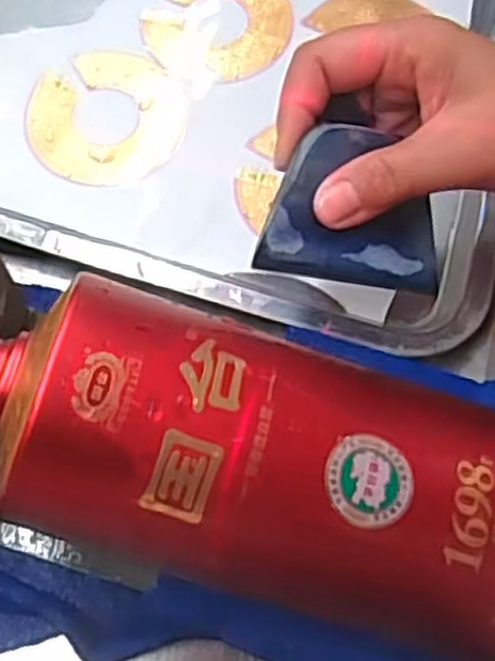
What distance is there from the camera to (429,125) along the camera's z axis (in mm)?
295

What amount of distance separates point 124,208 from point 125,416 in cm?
19.2

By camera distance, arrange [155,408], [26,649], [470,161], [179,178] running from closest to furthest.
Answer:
1. [155,408]
2. [470,161]
3. [26,649]
4. [179,178]

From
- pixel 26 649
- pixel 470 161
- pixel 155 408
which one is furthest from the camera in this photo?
pixel 26 649

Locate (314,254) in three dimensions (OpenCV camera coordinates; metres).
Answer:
(0.025, -0.029, 0.311)

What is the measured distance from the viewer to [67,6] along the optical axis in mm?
443

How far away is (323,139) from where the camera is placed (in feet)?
1.002

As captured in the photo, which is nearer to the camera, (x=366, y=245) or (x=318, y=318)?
(x=366, y=245)

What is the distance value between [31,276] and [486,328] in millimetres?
219

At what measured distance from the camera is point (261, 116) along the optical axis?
425 millimetres

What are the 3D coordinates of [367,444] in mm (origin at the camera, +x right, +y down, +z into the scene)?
(35, 33, 252)

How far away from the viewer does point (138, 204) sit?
0.404m

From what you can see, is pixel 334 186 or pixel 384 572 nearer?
pixel 384 572

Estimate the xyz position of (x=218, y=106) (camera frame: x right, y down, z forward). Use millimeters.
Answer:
(-15, -120, 425)

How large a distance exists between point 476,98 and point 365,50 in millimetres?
43

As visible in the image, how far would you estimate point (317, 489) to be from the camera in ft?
0.809

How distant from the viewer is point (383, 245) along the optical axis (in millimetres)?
319

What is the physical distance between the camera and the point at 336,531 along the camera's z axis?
0.250 m

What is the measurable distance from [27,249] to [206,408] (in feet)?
0.590

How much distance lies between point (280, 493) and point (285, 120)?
0.464 ft

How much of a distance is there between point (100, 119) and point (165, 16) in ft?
0.254

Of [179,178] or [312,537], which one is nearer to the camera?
[312,537]

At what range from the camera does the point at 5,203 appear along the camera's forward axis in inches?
15.60
